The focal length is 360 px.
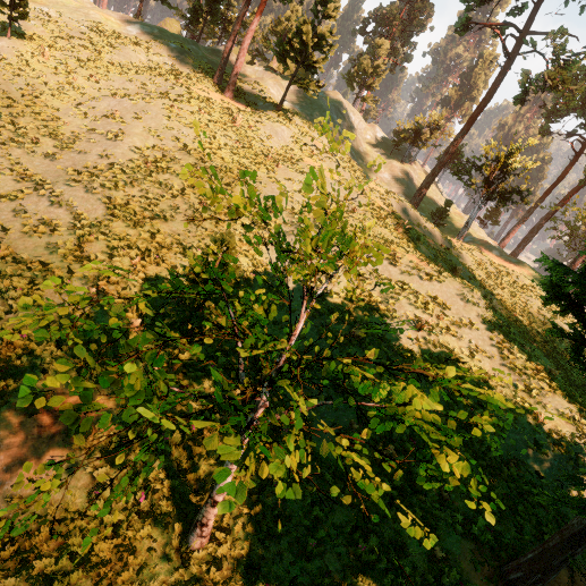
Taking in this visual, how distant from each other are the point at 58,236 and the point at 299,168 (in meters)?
13.6

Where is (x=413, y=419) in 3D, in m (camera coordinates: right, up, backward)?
(1.71, -1.78, -5.30)

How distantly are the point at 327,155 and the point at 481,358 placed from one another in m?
18.2

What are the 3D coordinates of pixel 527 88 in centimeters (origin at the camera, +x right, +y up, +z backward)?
(1785, 1559, -2682)

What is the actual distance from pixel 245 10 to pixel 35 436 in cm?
3245

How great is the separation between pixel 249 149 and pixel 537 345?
22183mm

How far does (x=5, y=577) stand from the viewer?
20.4 feet

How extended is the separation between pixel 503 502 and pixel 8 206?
731 inches

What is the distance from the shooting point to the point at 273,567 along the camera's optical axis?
746 cm

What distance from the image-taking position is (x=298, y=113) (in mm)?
34837

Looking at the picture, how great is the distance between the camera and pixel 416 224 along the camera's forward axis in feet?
92.2

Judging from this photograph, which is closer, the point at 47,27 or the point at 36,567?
the point at 36,567

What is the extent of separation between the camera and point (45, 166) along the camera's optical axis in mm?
15242

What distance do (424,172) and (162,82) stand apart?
38634 mm

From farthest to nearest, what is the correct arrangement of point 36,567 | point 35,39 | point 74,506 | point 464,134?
point 464,134, point 35,39, point 74,506, point 36,567

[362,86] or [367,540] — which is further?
[362,86]

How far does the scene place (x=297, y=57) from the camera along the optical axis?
2514cm

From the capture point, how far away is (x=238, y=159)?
789 inches

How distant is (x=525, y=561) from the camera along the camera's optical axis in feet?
27.5

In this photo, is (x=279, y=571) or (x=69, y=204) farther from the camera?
(x=69, y=204)

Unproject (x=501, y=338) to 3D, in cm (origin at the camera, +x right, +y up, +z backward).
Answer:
(887, -186, -1566)

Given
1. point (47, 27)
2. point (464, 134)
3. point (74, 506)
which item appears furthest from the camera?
point (464, 134)

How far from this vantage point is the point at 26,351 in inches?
362
